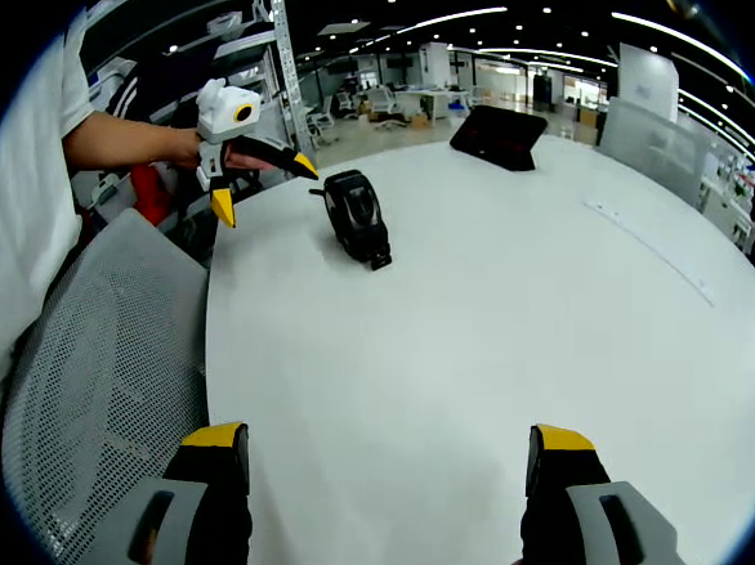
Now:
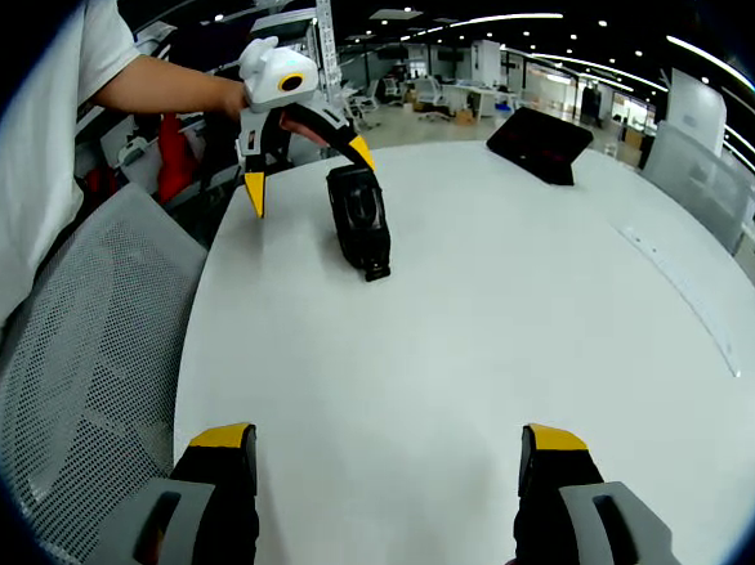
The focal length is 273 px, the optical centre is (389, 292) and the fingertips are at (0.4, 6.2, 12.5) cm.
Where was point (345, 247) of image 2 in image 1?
[348, 244]
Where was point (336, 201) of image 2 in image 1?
[337, 204]
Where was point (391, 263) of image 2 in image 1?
[392, 252]
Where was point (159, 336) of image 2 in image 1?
[172, 358]
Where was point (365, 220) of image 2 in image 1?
[365, 217]
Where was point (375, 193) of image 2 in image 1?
[371, 193]
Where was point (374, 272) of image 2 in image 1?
[378, 261]
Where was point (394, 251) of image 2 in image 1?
[392, 242]
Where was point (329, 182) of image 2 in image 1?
[326, 189]
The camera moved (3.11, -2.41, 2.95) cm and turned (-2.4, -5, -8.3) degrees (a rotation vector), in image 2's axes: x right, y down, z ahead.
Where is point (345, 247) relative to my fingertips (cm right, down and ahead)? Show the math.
Match in image 1: (348, 244)
Lens distortion: small
Corrected for the turn = (348, 244) rotated by (2.4, 5, 8.3) degrees = (380, 229)
Disparity in x = 380 − 345 = 35 px
Pixels from centre = 380 − 389 = -9 px
Depth = (focal length × move right − pixels from centre × move ahead) / disparity = (273 × 3.11 − (-9) × 2.95) / 35 = (849.03 − (-26.55)) / 35 = 875.58 / 35 = 25.0 cm
Right of the camera = (x − centre x) × depth / focal length = (345 − 389) × 25.0 / 273 = -4.0 cm
Down from the camera = (y − centre y) × depth / focal length = (247 − 292) × 25.0 / 273 = -4.1 cm
Offset = (right, down, depth) − fingertips = (-4.0, -4.1, 25.0) − (0.4, 6.2, 12.5) = (-4.4, -10.3, 12.5) cm
Between the fingers? no
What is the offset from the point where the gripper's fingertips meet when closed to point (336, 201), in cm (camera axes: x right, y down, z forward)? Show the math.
Match in image 1: (337, 204)
Lens distortion: small
Corrected for the turn = (337, 204) rotated by (2.4, 5, 8.3) degrees = (375, 187)
Disparity in x = 375 − 336 = 39 px
Pixels from centre = 375 − 389 = -14 px
Depth = (focal length × move right − pixels from centre × move ahead) / disparity = (273 × 3.11 − (-14) × 2.95) / 39 = (849.03 − (-41.3)) / 39 = 890.33 / 39 = 22.8 cm
Right of the camera ≈ -4.6 cm
Down from the camera ≈ -8.0 cm
Offset = (right, down, depth) − fingertips = (-4.6, -8.0, 22.8) − (0.4, 6.2, 12.5) = (-5.0, -14.2, 10.3) cm
Between the fingers? no
